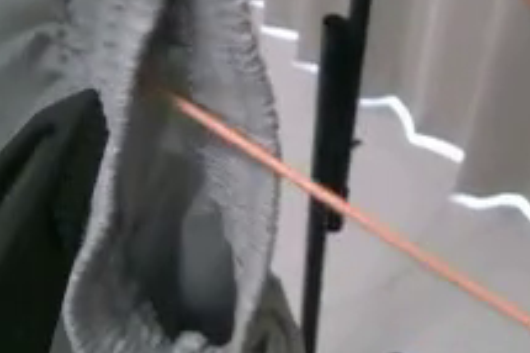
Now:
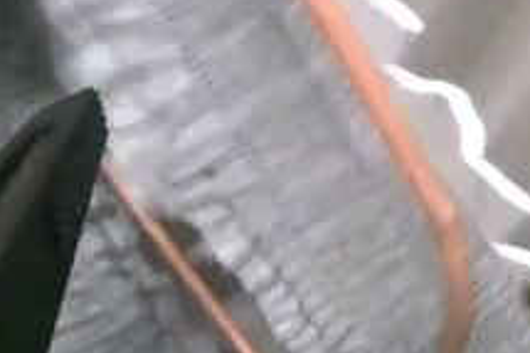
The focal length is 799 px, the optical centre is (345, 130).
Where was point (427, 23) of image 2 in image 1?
[472, 143]
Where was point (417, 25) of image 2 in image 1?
[463, 148]
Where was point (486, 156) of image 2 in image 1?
out of view
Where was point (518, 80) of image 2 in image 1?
out of view
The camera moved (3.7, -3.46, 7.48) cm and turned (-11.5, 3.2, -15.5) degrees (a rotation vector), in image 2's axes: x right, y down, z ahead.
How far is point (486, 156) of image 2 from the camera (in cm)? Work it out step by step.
Match in image 1: out of view, so can't triangulate
Estimated depth ≈ 154.1 cm
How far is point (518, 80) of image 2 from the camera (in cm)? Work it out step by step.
Match in image 1: out of view, so can't triangulate
Estimated depth ≈ 144.1 cm
